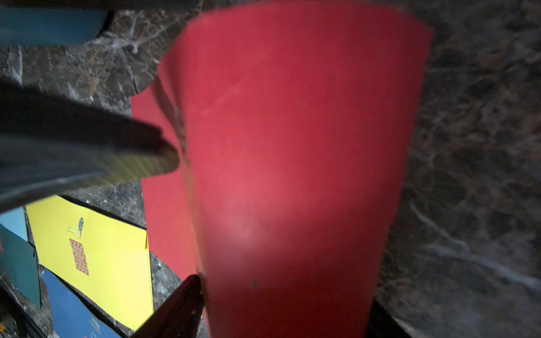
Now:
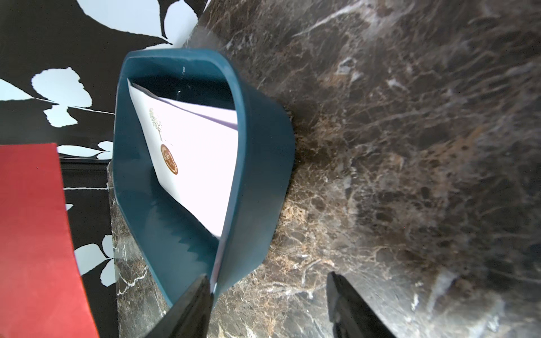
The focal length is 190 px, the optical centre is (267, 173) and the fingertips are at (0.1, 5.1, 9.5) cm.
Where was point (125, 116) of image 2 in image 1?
out of view
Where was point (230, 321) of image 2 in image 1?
[52, 80]
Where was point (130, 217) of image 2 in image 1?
out of view
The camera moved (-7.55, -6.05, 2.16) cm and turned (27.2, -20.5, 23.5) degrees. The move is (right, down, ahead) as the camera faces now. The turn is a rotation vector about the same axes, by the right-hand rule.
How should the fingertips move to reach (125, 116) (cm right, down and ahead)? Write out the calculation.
Same point in image 1: out of view, so can't triangulate
Depth by eye ≈ 22.2 cm
Right of the camera ≈ -16.6 cm
Down from the camera ≈ -6.2 cm
Offset = (right, down, depth) - fingertips = (-16.6, -6.2, 22.2) - (0.1, 5.1, 9.5) = (-16.7, -11.3, 12.7) cm
If I closed now, would that point be between the fingertips? no
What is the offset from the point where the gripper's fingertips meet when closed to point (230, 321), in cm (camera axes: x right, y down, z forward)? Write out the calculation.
Same point in image 1: (52, 80)
Lens distortion: small, but non-square pixels can throw off triangulation
Depth by eye ≈ 20.1 cm
Right of the camera ≈ -3.9 cm
Down from the camera ≈ 14.6 cm
Offset = (right, down, depth) - fingertips = (-3.9, 14.6, 20.1) - (0.1, 5.1, 9.5) = (-4.0, 9.5, 10.6) cm
If I closed now, would that point be between the fingertips? no
